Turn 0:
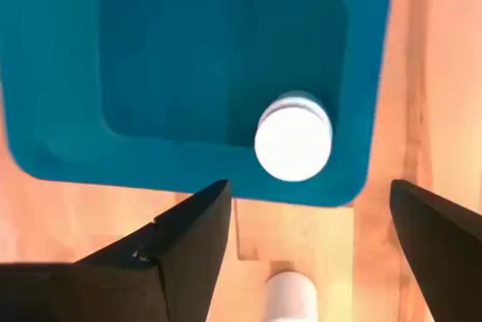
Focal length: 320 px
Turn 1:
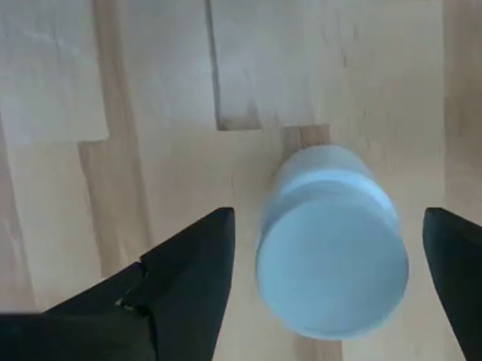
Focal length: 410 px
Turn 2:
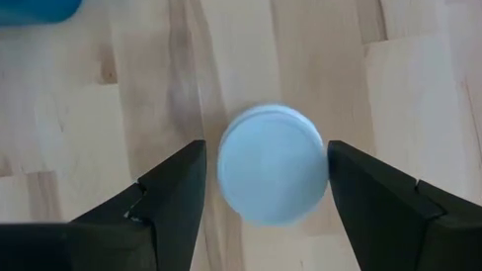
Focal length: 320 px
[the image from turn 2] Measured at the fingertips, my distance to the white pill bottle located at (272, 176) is 0.9 cm.
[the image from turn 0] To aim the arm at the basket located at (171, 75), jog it 9.0 cm to the left and 2.2 cm up.
